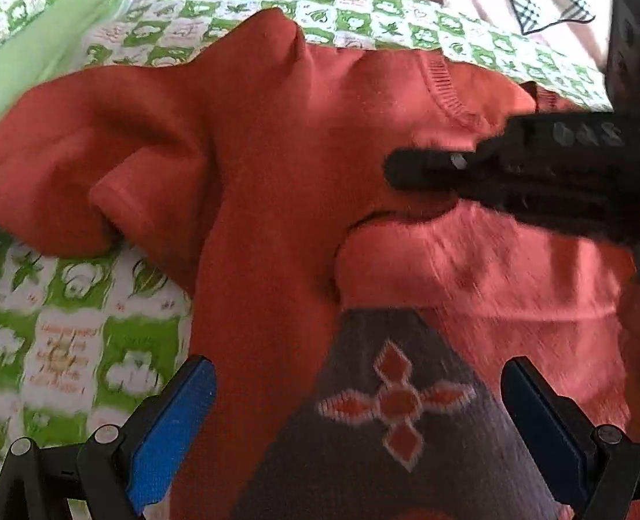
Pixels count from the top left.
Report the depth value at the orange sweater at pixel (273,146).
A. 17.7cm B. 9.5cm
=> A
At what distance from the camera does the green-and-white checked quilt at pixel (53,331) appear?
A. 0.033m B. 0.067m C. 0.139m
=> C
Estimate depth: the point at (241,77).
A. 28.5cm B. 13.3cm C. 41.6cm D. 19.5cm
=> D
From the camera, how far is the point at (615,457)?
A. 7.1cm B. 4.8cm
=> B
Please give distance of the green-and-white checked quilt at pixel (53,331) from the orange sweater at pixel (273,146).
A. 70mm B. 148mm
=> B
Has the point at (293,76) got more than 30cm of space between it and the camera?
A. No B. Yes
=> A
